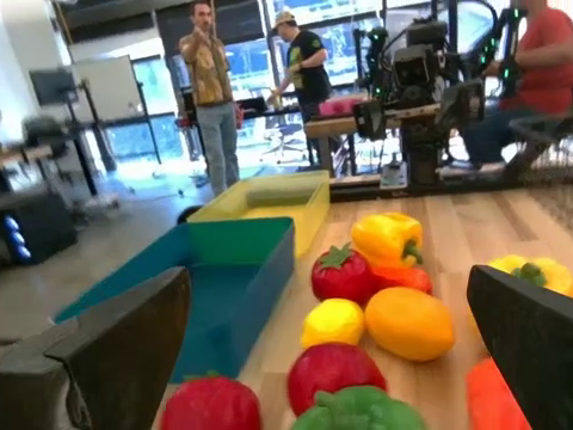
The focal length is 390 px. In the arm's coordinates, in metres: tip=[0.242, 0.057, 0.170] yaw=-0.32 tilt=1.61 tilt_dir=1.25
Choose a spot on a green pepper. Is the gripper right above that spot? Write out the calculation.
Green pepper: at (359, 407)
Where the gripper would land: below the picture
Gap right in the picture ≈ 0.013 m
Gap up in the picture ≈ 0.066 m
Picture right, in the arm's axes = (cos(yaw), sin(yaw)) = (cos(-0.32), sin(-0.32)) = (0.949, -0.315)
Picture up, in the arm's axes = (-sin(yaw), cos(yaw)) = (0.315, 0.949)
Move = gap right × picture right + gap up × picture up = 0.013 × (0.949, -0.315) + 0.066 × (0.315, 0.949) = (0.033, 0.059) m
New position = tip + move = (0.242, 0.057) + (0.033, 0.059) = (0.275, 0.116) m
Length of the move = √(0.033² + 0.059²) = 0.068 m
Lined up (within 0.02 m)? 0.068 ≥ 0.02, so no
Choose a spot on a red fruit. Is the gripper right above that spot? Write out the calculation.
Red fruit: at (333, 366)
Where the gripper would land: below the picture
Gap right in the picture ≈ 0.002 m
Gap up in the picture ≈ 0.118 m
Picture right, in the arm's axes = (cos(yaw), sin(yaw)) = (cos(-0.32), sin(-0.32)) = (0.949, -0.315)
Picture up, in the arm's axes = (-sin(yaw), cos(yaw)) = (0.315, 0.949)
Move = gap right × picture right + gap up × picture up = 0.002 × (0.949, -0.315) + 0.118 × (0.315, 0.949) = (0.039, 0.111) m
New position = tip + move = (0.242, 0.057) + (0.039, 0.111) = (0.281, 0.168) m
Length of the move = √(0.039² + 0.111²) = 0.118 m
Lined up (within 0.02 m)? 0.118 ≥ 0.02, so no
